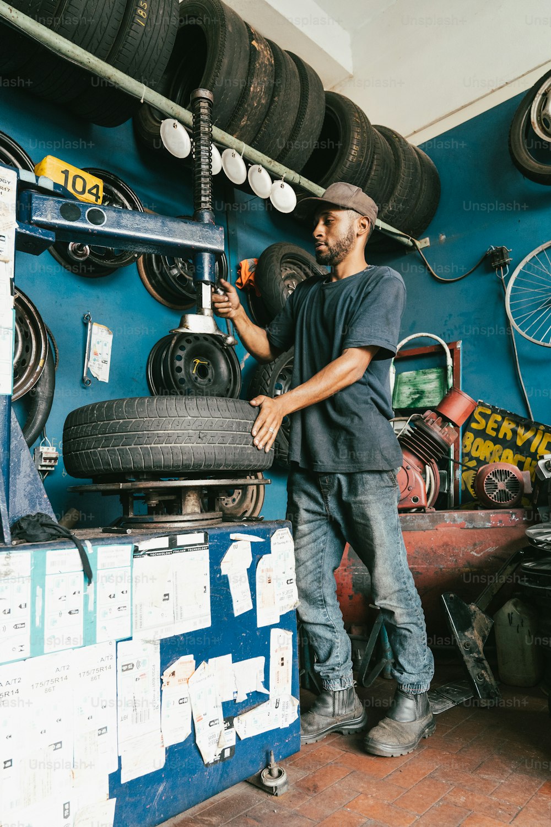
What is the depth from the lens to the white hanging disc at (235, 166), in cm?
276.4
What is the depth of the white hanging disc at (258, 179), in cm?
293.8
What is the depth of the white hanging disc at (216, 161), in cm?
268.0
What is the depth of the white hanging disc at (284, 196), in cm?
304.5
